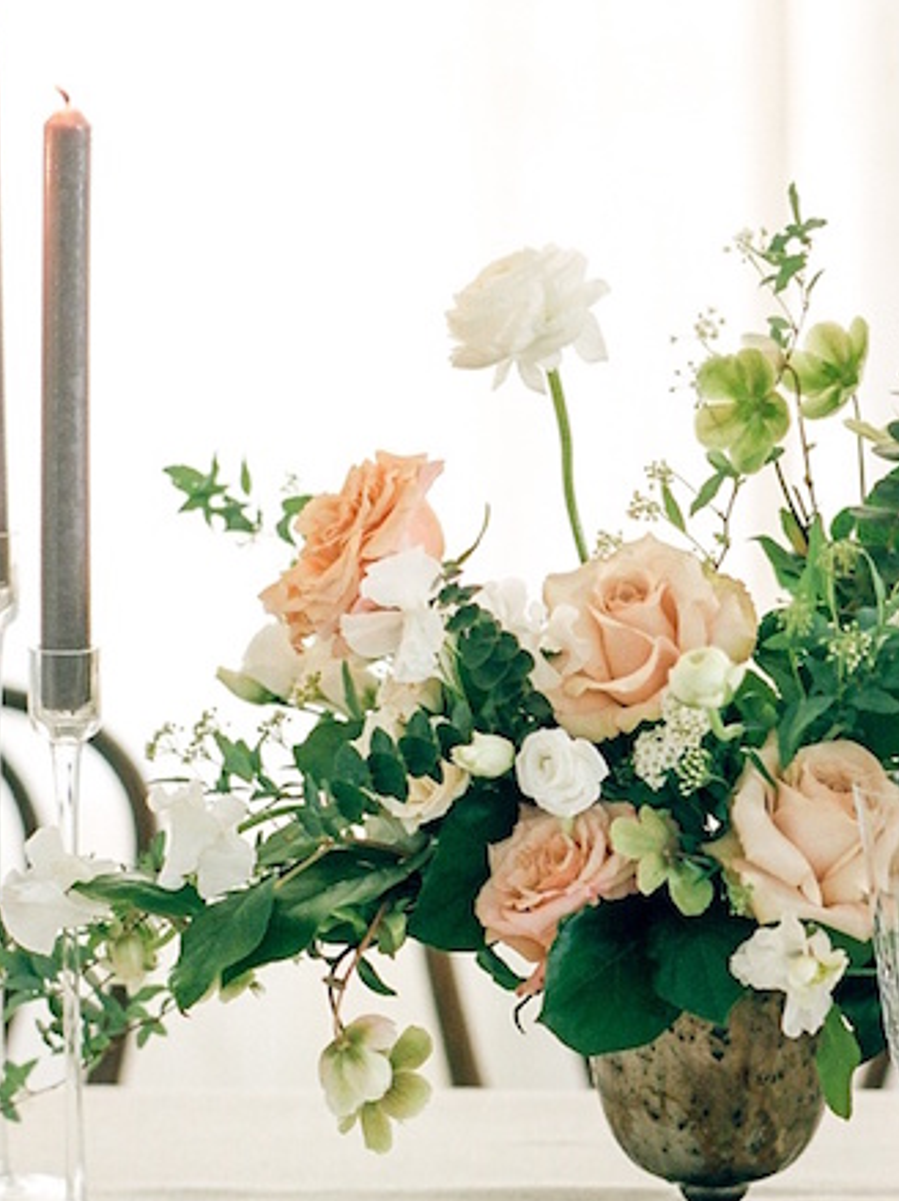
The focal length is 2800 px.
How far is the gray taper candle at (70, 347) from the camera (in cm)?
144.1
